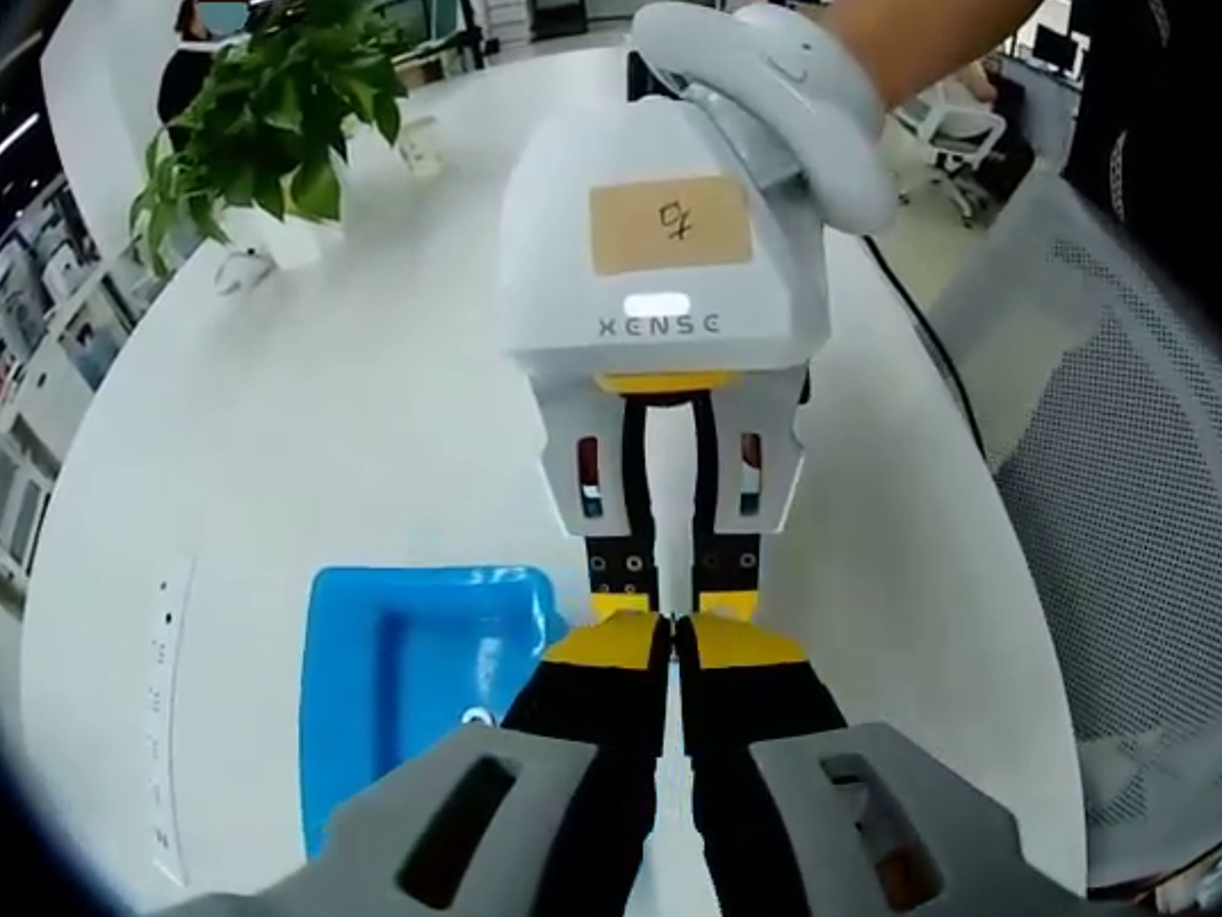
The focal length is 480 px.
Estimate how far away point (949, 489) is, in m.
0.24
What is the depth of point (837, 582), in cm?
21.5
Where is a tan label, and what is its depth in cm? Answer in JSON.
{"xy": [685, 222], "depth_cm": 7.3}
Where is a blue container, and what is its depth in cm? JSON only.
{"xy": [416, 651], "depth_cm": 19.4}
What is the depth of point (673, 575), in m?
0.22
